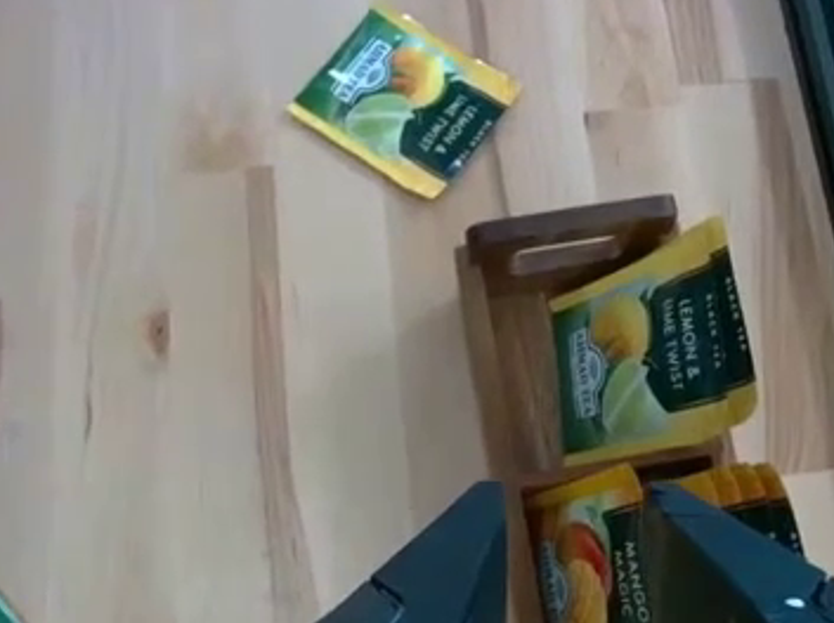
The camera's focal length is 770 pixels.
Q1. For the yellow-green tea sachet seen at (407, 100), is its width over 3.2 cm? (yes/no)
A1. Yes.

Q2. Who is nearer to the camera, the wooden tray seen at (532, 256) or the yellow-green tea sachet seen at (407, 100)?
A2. The wooden tray.

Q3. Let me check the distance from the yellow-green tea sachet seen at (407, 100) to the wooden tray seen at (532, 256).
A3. Approx. 10.8 cm.

